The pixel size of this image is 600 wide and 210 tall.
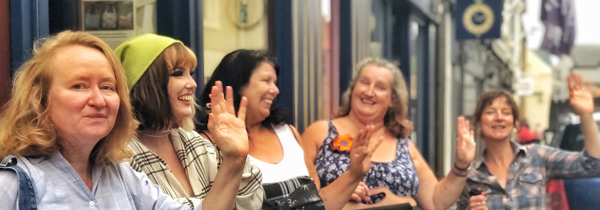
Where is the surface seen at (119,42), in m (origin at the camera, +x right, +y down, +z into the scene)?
(-0.82, -0.28, 2.66)

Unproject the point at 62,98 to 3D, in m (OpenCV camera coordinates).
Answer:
(-0.62, -0.02, 1.52)

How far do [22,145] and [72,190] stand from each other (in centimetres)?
17

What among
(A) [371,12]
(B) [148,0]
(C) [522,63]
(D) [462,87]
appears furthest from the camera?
(C) [522,63]

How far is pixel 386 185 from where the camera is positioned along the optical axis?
333 centimetres

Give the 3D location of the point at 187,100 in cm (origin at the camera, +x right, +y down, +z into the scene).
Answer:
(-42, -2, 221)

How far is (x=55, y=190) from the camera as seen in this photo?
148cm

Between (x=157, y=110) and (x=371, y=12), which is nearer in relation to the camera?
(x=157, y=110)

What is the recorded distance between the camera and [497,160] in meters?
3.81

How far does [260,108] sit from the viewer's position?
9.61ft

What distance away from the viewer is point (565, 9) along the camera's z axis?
1289 centimetres

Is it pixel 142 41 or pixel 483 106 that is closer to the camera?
pixel 142 41

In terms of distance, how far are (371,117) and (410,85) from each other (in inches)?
212

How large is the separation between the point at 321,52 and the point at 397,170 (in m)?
2.37

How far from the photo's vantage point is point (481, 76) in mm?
17328

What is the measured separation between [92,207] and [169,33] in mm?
1656

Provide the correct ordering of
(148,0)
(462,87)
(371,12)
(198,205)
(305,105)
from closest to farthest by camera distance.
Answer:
1. (198,205)
2. (148,0)
3. (305,105)
4. (371,12)
5. (462,87)

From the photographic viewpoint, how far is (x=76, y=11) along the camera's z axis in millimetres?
2473

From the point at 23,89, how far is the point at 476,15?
358 inches

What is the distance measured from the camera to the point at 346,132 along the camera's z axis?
3.64 m

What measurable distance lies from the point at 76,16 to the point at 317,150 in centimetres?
158

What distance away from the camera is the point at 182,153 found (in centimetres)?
216

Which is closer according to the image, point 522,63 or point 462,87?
point 462,87
